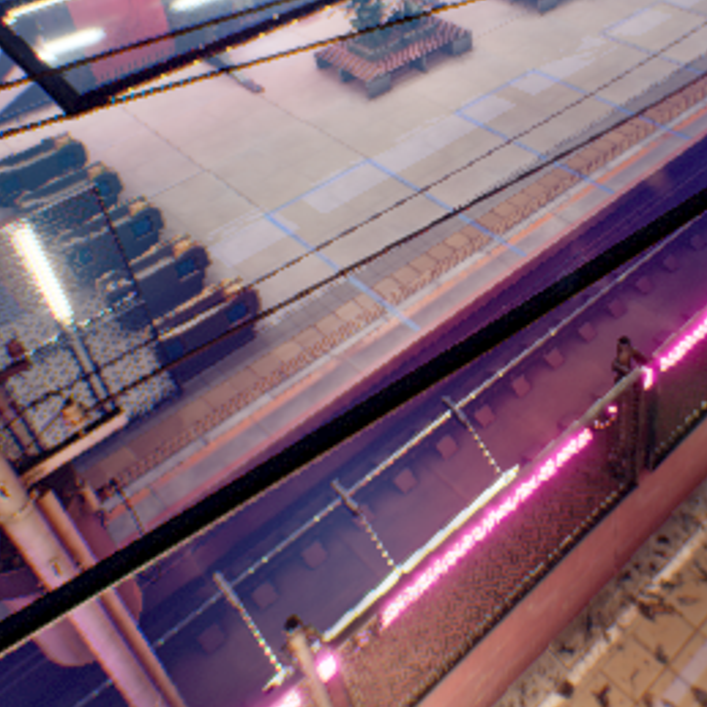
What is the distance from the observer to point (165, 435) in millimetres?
16963

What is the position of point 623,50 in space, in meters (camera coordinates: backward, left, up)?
(-23.94, -8.00, 9.00)

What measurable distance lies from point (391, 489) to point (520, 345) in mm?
4211

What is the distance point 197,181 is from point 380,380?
8.27 m

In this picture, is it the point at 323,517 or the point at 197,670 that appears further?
the point at 323,517

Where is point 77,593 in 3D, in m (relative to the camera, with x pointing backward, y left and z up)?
(-1.33, 0.35, -0.30)

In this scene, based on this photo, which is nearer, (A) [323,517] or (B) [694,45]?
(A) [323,517]

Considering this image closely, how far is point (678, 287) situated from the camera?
18.8m

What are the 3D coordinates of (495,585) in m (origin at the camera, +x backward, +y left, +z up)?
(-5.91, -0.97, -1.46)

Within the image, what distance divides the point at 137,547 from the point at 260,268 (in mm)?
18563

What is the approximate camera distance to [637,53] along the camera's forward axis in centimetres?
2372

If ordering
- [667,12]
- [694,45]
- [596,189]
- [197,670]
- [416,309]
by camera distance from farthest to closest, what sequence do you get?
[667,12], [694,45], [596,189], [416,309], [197,670]

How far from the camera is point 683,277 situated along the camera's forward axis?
19.0 metres

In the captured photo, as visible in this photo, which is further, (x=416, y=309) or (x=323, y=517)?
(x=416, y=309)

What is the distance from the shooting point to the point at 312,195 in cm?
2132

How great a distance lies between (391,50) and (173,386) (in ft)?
40.1

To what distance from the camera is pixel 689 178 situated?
67.7ft

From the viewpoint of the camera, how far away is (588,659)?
6.50 metres

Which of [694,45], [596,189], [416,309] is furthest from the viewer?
[694,45]

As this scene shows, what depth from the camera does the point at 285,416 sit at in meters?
16.8

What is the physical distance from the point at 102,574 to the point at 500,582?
4.90 m

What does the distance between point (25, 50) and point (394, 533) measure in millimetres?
9758

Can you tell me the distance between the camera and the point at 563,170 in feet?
66.9
